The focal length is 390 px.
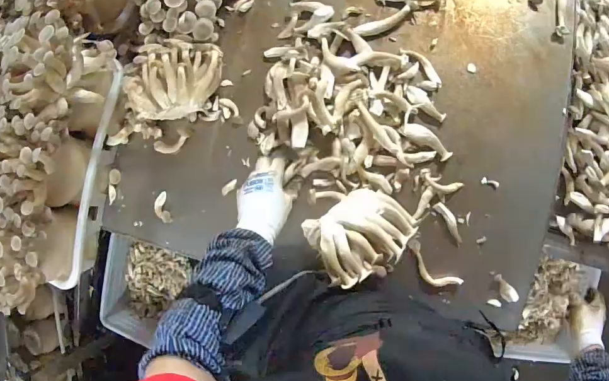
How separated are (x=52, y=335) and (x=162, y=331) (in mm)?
1278

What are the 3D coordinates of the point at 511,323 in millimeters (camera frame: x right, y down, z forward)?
(379, 242, 606)

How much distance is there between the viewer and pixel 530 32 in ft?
1.971

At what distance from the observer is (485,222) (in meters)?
0.616

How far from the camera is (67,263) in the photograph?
66.9cm

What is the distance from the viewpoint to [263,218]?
0.579 meters

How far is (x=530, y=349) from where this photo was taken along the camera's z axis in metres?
1.244

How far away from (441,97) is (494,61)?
0.423ft

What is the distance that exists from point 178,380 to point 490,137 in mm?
603

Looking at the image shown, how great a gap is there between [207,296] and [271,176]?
0.216m

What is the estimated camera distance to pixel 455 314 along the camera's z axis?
62.3cm

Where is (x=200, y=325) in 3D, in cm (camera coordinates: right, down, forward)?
(-12.1, 15.0, 41.0)

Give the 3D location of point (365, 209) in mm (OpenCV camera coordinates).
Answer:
(95, 30, 597)

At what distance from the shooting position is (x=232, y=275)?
1.573 feet

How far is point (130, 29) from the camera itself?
2.190 feet

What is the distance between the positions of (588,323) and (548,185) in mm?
266

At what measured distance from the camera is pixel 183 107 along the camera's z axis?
1.990 ft
